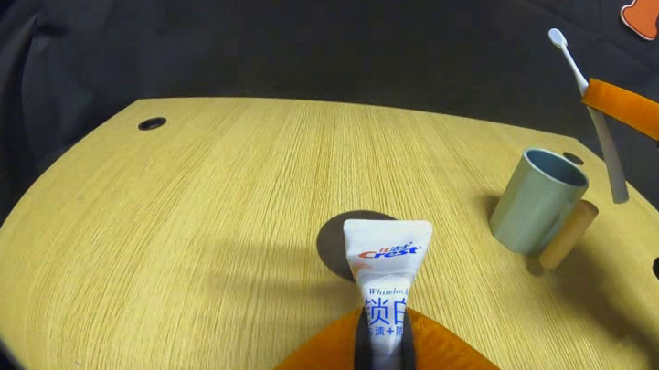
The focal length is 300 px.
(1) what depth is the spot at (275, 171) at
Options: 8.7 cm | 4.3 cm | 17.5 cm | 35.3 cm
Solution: 35.3 cm
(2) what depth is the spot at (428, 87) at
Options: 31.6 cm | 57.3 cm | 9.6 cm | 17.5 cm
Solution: 57.3 cm
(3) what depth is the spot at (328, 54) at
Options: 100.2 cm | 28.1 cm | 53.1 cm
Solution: 53.1 cm
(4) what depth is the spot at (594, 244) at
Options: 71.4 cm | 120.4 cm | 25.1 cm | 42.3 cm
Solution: 25.1 cm
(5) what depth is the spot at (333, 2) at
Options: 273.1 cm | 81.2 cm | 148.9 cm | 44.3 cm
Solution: 44.3 cm
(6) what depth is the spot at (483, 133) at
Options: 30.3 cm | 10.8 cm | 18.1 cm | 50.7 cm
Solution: 50.7 cm
